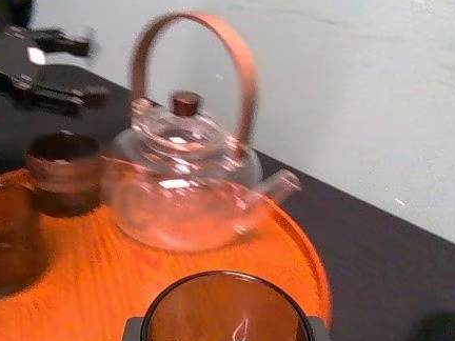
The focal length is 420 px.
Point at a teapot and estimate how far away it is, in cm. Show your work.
Position in the image: (184, 189)
Opposite edges: (143, 33), (222, 244)
Size in pixels = √((222 − 143)² + (244 − 33)²) = 225 px
True size ≈ 18.7 cm
Distance from the camera = focal length × true size ÷ size in pixels = 420 × 18.7 ÷ 225 = 34.9 cm
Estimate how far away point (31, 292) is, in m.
0.303
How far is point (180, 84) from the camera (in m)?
0.654
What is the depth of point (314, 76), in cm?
48.9
